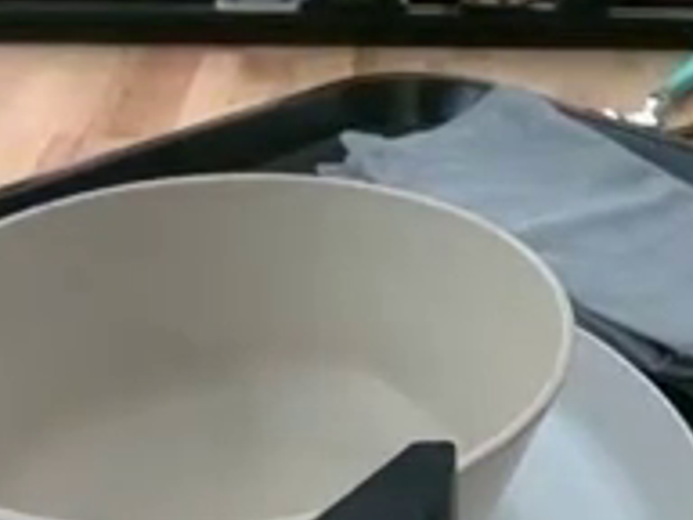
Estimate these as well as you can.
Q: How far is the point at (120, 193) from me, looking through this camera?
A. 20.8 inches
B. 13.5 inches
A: B
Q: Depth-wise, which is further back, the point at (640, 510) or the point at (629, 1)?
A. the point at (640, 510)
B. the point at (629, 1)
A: B
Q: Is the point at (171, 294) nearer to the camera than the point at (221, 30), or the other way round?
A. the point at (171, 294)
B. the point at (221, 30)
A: A
